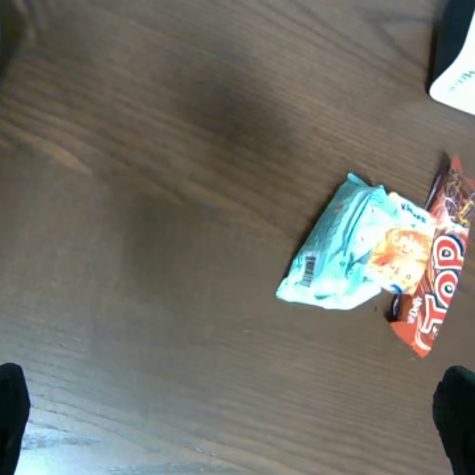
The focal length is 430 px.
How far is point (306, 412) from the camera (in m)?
0.34
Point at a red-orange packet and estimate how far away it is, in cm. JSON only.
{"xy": [420, 309], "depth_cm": 35.2}
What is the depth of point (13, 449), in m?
0.10
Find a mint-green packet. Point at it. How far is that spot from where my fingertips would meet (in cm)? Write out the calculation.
Where the fingertips would meet: pixel (225, 390), depth ≈ 9.5 cm
Mint-green packet: pixel (326, 283), depth ≈ 31.9 cm
Forward = object depth - fingertip depth = 31.9 - 9.5 = 22.4 cm
Right of the fingertips ≈ 7.3 cm
Down from the fingertips ≈ 0.0 cm
Distance = sqrt(forward^2 + right^2 + down^2) = sqrt(22.4^2 + 7.3^2 + 0.0^2) = 23.6 cm
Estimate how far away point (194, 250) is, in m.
0.34
